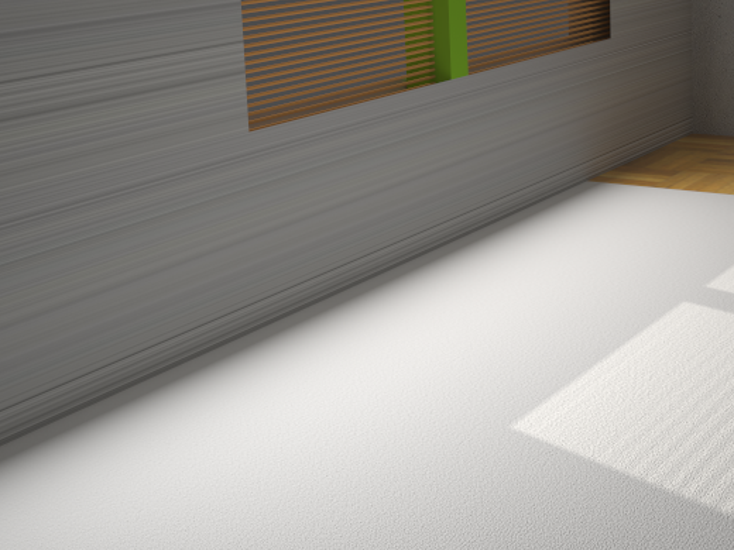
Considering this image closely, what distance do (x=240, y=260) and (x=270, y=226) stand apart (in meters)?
0.18

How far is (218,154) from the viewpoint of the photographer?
3911mm

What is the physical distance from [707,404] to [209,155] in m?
1.62

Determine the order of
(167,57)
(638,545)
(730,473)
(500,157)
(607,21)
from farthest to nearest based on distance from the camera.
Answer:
(607,21), (500,157), (167,57), (730,473), (638,545)

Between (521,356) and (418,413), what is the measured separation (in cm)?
53

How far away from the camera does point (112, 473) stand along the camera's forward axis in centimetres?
318

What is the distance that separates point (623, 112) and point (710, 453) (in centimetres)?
350

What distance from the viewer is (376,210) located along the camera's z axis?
15.4ft

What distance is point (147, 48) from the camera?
359 cm

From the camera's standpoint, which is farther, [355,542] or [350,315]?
[350,315]

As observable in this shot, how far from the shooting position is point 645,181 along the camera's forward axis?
20.0ft

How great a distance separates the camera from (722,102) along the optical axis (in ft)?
23.3

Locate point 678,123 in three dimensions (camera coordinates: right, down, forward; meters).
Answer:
(1.73, -0.85, 7.04)

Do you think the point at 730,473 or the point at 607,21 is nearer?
the point at 730,473

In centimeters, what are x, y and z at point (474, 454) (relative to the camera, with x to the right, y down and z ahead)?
(26, 44, 322)

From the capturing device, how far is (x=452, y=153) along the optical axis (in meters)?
5.09

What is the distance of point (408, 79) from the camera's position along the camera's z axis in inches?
202

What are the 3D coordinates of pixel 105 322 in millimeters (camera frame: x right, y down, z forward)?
(-755, 136, 3608)

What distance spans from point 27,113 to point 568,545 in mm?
1722

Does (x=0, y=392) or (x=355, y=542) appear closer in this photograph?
(x=355, y=542)

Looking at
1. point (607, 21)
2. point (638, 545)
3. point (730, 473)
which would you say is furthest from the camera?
point (607, 21)

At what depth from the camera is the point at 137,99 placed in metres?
3.58

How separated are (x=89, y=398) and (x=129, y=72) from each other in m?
0.94
